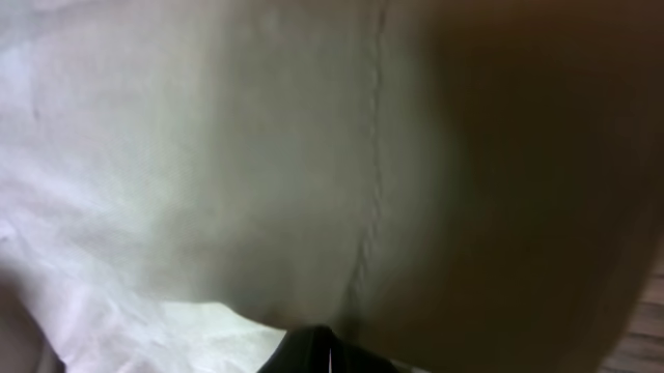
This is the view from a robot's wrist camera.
Q1. Next, the distance between point column 615, row 333 and point column 212, row 128.
(A) 1.8cm
(B) 11.7cm
(C) 3.4cm
(D) 6.3cm
A1. B

Q2. Next, the distance between point column 377, row 52 and point column 494, row 297.
(A) 32.5cm
(B) 6.9cm
(C) 15.0cm
A2. B

Q3. Next, the distance between point column 548, row 35 and point column 550, row 167.
(A) 2.6cm
(B) 1.2cm
A3. A

Q4. Tell me the distance between the camera and point column 494, row 297.
(A) 17.9cm
(B) 8.9cm
A4. B

Q5. Need the closer of point column 212, row 128 and point column 550, row 167 to the camera.
(A) point column 212, row 128
(B) point column 550, row 167
A5. B

Q6. Camera distance of point column 615, row 333?
(A) 8.1cm
(B) 12.0cm
A6. A

Q7. How far does the camera sit from point column 644, row 300?
(A) 7.5cm
(B) 31.1cm
(C) 3.7cm
(D) 15.3cm
A7. A

